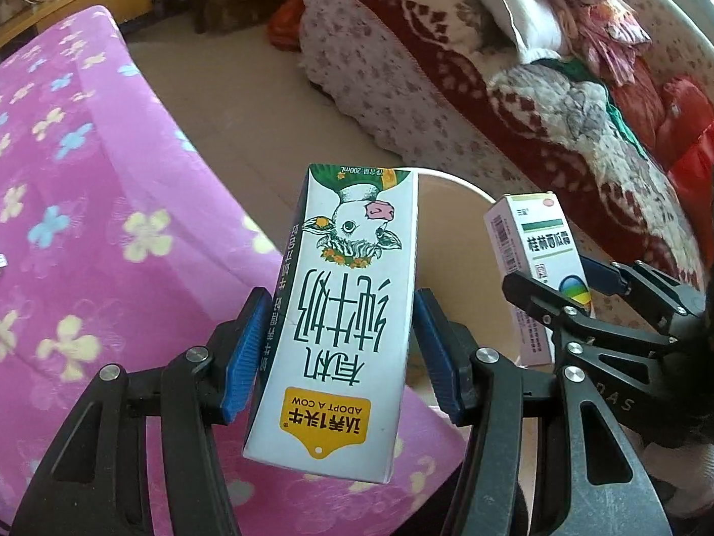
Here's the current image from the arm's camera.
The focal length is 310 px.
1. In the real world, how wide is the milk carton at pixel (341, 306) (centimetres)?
4.4 centimetres
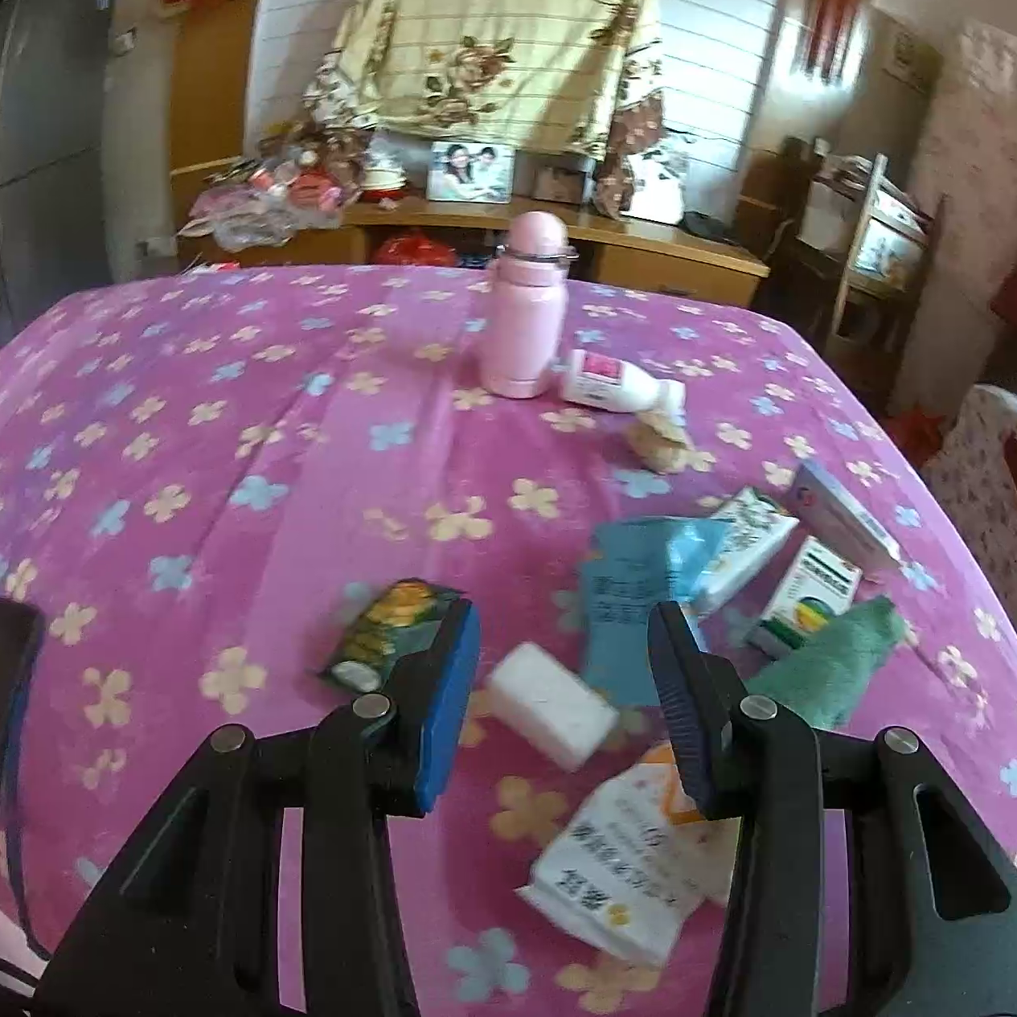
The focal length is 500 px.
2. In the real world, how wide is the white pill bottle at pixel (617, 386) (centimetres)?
4.8 centimetres
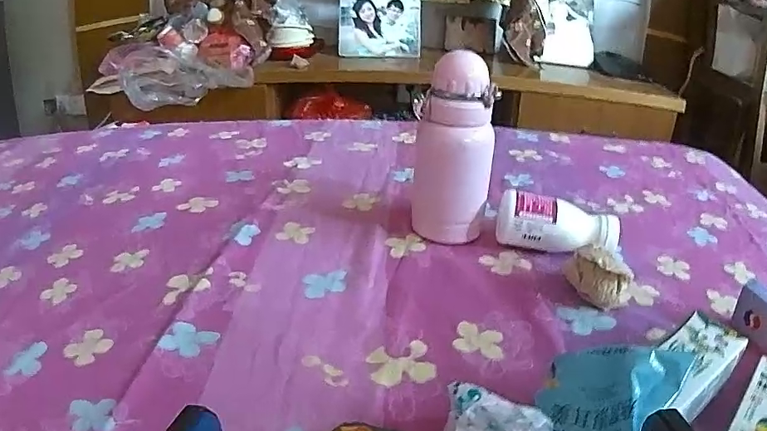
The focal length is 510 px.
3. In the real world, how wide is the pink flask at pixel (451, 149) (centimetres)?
6.8 centimetres
